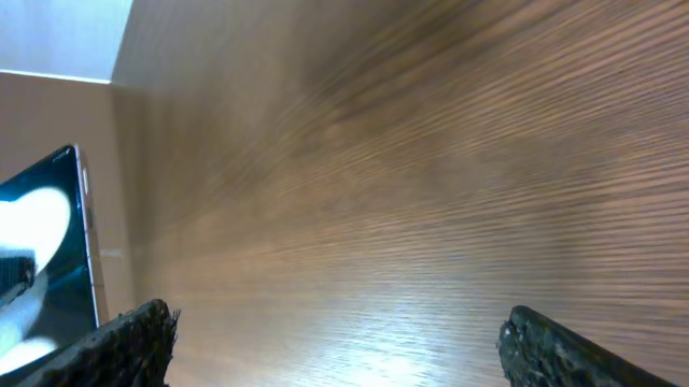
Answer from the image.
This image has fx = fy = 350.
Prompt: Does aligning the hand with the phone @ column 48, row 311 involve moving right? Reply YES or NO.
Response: NO

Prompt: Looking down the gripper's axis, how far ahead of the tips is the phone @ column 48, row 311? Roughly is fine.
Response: The fingertips would draw even with the phone @ column 48, row 311 after a forward move of 5 centimetres.

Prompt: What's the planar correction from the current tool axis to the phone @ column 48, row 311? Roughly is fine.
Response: The sideways and vertical offset from the gripper's axis to the phone @ column 48, row 311 is 14 centimetres to the left and 5 centimetres down.

